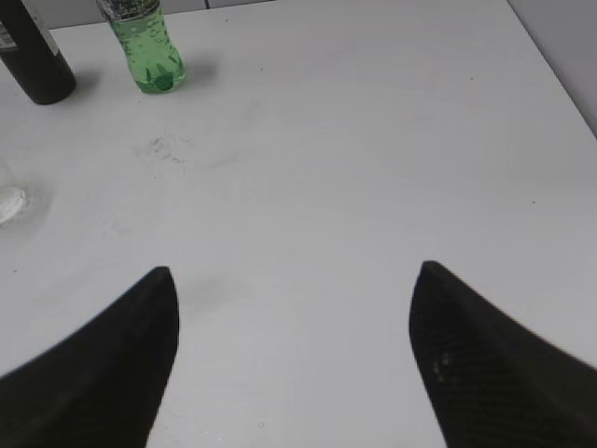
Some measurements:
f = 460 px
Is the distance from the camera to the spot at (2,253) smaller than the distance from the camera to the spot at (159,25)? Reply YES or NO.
YES
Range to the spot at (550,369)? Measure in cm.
It's about 7.4 cm away.
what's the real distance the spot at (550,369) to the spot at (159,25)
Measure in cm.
I'd say 50.8 cm.
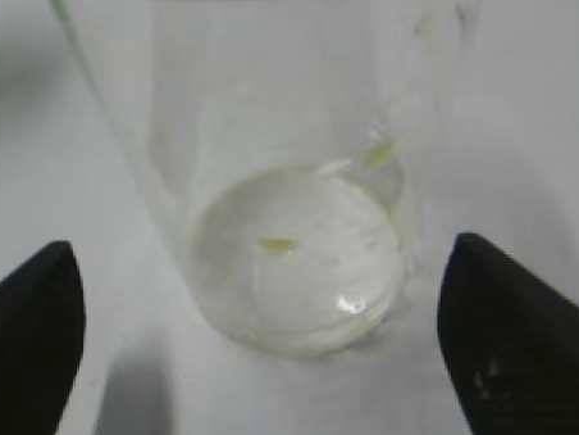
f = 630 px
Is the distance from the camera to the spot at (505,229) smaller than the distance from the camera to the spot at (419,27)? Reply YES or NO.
YES
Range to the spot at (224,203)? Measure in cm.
It's about 16.4 cm away.
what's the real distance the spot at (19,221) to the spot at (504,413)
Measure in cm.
I'd say 12.3 cm.
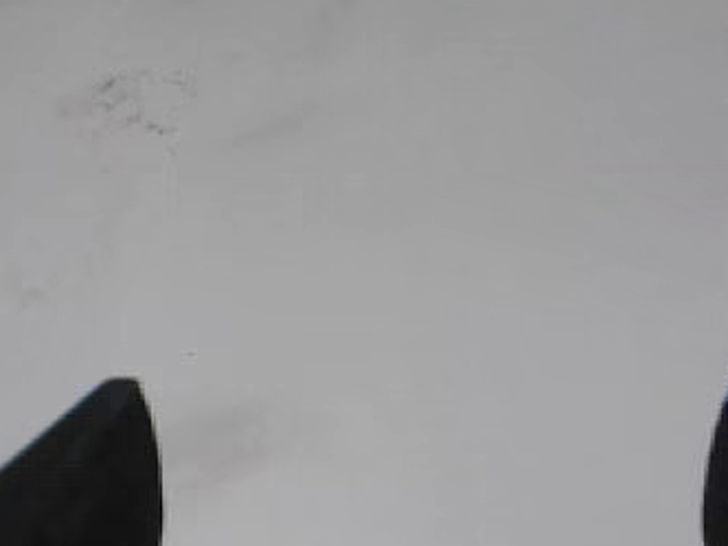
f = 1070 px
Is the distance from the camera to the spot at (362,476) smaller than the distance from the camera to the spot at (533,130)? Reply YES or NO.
YES
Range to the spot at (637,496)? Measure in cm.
It's about 34.6 cm away.
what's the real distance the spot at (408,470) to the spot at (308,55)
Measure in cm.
I'd say 21.3 cm.
